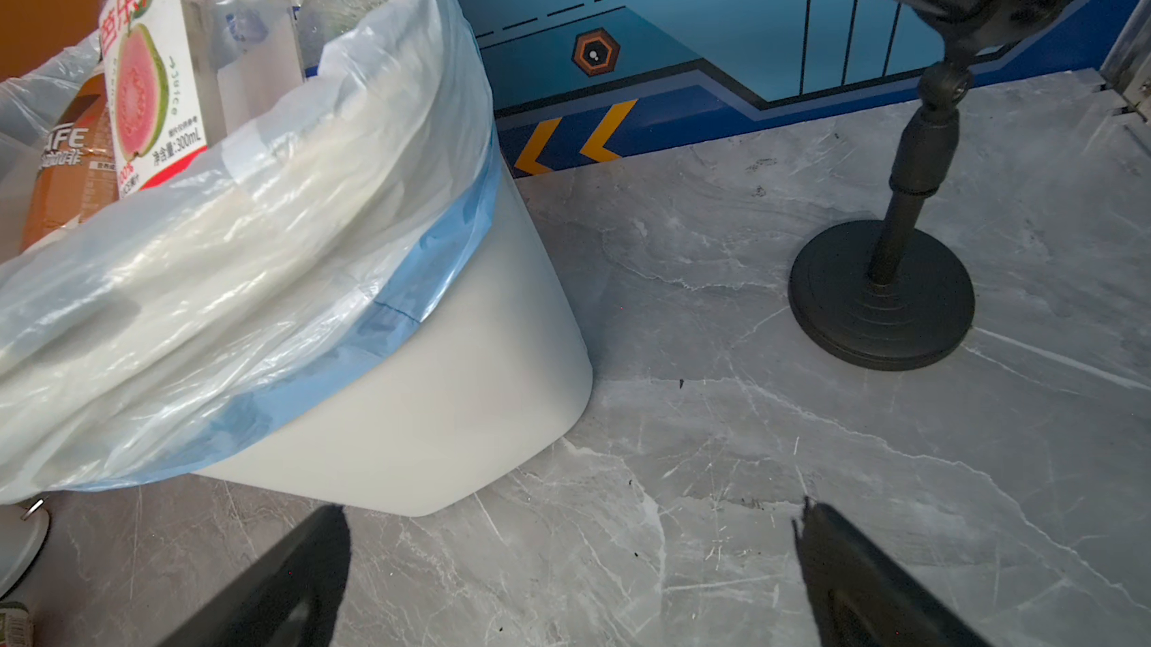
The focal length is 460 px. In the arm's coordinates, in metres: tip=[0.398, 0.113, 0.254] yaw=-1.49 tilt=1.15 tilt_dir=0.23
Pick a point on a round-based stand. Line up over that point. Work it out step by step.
Round-based stand: pixel (894, 327)
Where the gripper would land: (692, 602)
Gap right in the image ≈ 0.160 m
Gap up in the image ≈ 0.140 m
Image right, in the arm's axes = (cos(yaw), sin(yaw)) = (cos(-1.49), sin(-1.49)) = (0.081, -0.997)
Image up, in the arm's axes = (-sin(yaw), cos(yaw)) = (0.997, 0.081)
Move = gap right · image right + gap up · image up = 0.160 · (0.081, -0.997) + 0.140 · (0.997, 0.081) = (0.153, -0.148) m
Target = tip + move = (0.398, 0.113) + (0.153, -0.148) = (0.551, -0.035) m
Distance to move = √(0.153² + (-0.148)²) = 0.213 m
Already lined up (within 0.02 m)? 0.213 ≥ 0.02, so no
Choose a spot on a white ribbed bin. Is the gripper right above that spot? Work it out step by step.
White ribbed bin: pixel (476, 395)
Where the gripper would land: (692, 602)
Gap right in the image ≈ -0.088 m
Gap up in the image ≈ 0.081 m
Image right, in the arm's axes = (cos(yaw), sin(yaw)) = (cos(-1.49), sin(-1.49)) = (0.081, -0.997)
Image up, in the arm's axes = (-sin(yaw), cos(yaw)) = (0.997, 0.081)
Move = gap right · image right + gap up · image up = -0.088 · (0.081, -0.997) + 0.081 · (0.997, 0.081) = (0.074, 0.094) m
Target = tip + move = (0.398, 0.113) + (0.074, 0.094) = (0.472, 0.207) m
Distance to move = √(0.074² + 0.094²) = 0.120 m
Lined up (within 0.02 m)? 0.120 ≥ 0.02, so no
